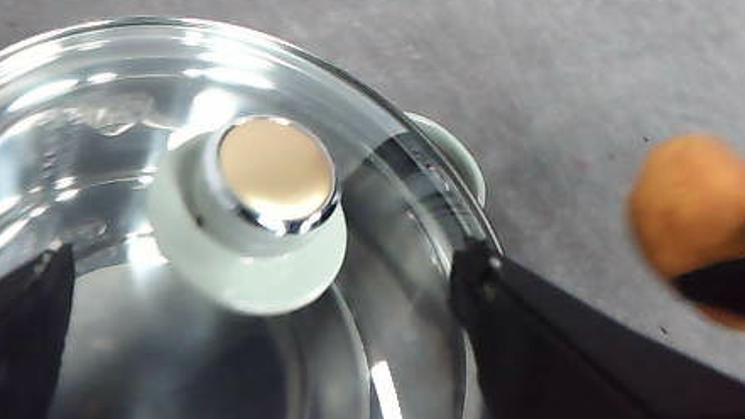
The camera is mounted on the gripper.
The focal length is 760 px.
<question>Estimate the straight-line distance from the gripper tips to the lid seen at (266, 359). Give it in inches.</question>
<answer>10.2</answer>
